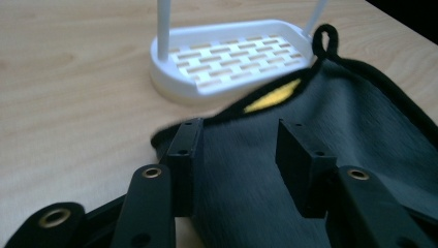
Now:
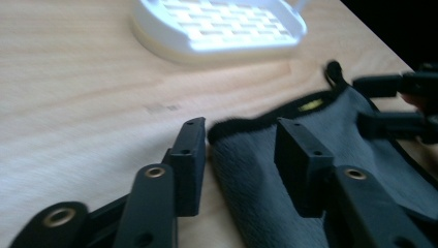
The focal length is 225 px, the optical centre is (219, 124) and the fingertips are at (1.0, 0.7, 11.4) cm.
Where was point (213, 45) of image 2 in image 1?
[221, 86]
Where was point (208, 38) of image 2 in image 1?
[216, 79]
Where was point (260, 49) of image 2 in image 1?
[270, 78]
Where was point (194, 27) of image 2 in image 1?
[204, 71]
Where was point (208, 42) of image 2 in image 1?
[216, 83]
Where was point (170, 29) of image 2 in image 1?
[179, 81]
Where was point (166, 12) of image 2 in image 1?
[176, 66]
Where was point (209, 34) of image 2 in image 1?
[217, 75]
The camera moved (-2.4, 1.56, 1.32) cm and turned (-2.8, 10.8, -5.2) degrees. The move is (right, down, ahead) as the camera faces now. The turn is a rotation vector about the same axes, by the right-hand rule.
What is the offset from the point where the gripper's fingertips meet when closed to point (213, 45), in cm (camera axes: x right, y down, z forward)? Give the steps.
Same point in image 1: (221, 86)
Lens distortion: small
Corrected for the turn = (221, 86) rotated by (2.8, -10.8, 5.2) degrees = (182, 72)
Parallax in x = 182 - 213 = -31 px
Pixels from centre = 182 - 219 = -37 px
Depth = (focal length * move right - pixels from centre * move ahead) / parallax = (225 * (-2.4) - (-37) * 1.32) / (-31) = (-540 - (-48.84)) / (-31) = -491.16 / (-31) = 15.8 cm
Right of the camera = (x - centre x) * depth / focal length = (213 - 219) * 15.8 / 225 = -0.4 cm
Down from the camera = (y - centre y) * depth / focal length = (45 - 124) * 15.8 / 225 = -5.5 cm
From the fingertips = (right, down, depth) - fingertips = (-0.4, -5.5, 15.8) - (1.0, 0.7, 11.4) = (-1.4, -6.2, 4.4) cm
Between the fingers? no
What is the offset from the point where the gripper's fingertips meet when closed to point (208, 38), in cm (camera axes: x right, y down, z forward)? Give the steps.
Same point in image 1: (216, 79)
Lens distortion: small
Corrected for the turn = (216, 79) rotated by (2.8, -10.8, 5.2) degrees = (178, 64)
Parallax in x = 178 - 208 = -30 px
Pixels from centre = 178 - 219 = -41 px
Depth = (focal length * move right - pixels from centre * move ahead) / parallax = (225 * (-2.4) - (-41) * 1.32) / (-30) = (-540 - (-54.12)) / (-30) = -485.88 / (-30) = 16.2 cm
Right of the camera = (x - centre x) * depth / focal length = (208 - 219) * 16.2 / 225 = -0.8 cm
Down from the camera = (y - centre y) * depth / focal length = (38 - 124) * 16.2 / 225 = -6.2 cm
From the fingertips = (right, down, depth) - fingertips = (-0.8, -6.2, 16.2) - (1.0, 0.7, 11.4) = (-1.8, -6.9, 4.8) cm
Between the fingers? no
